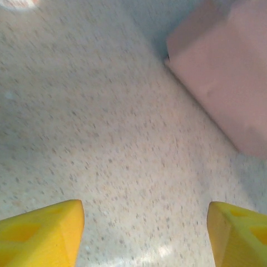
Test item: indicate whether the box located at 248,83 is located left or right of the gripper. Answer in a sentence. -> Measured against the claw, the box located at 248,83 lies right.
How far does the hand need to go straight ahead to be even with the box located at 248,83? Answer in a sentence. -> For the fingertips to be even with the box located at 248,83, the arm must advance 173 mm.
